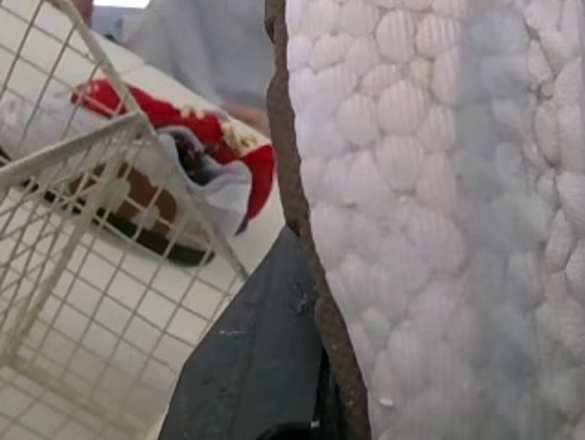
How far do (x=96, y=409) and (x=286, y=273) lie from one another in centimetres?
29.1

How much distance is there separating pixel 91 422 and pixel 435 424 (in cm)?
30.2

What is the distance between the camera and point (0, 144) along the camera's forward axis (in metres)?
0.452

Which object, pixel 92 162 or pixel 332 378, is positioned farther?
pixel 92 162

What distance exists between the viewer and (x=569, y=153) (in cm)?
5.6

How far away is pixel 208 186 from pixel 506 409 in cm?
41.3

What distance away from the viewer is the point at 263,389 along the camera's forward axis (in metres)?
0.064

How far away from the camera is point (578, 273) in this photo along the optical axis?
0.184 feet

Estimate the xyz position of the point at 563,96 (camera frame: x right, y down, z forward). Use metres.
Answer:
(0.022, -0.010, 0.056)

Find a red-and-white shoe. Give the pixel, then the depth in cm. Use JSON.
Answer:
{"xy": [118, 161], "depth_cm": 26.4}

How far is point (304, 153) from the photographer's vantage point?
63 mm

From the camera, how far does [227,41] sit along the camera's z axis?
0.917 metres

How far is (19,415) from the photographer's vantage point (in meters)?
0.323

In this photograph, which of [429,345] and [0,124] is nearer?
[429,345]

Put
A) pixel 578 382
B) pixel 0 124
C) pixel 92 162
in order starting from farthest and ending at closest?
1. pixel 0 124
2. pixel 92 162
3. pixel 578 382

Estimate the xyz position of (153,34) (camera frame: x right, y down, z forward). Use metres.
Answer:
(-0.172, -0.236, 0.938)

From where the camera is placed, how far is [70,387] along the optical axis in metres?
0.346

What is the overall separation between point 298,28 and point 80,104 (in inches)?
18.28
